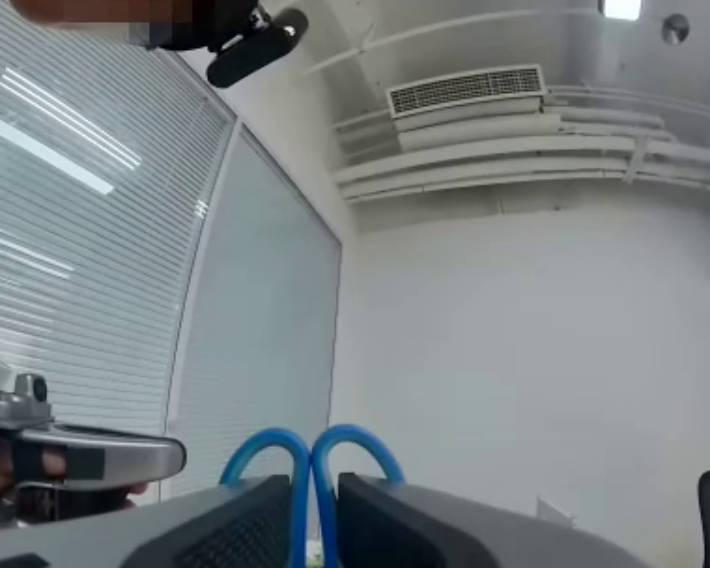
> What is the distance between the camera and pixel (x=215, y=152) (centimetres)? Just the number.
95
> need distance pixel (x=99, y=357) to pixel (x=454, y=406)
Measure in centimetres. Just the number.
168
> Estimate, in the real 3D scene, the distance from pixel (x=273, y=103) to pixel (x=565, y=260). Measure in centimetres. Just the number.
191
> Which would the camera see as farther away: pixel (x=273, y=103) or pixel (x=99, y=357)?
pixel (x=273, y=103)
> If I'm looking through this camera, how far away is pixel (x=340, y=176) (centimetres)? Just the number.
188
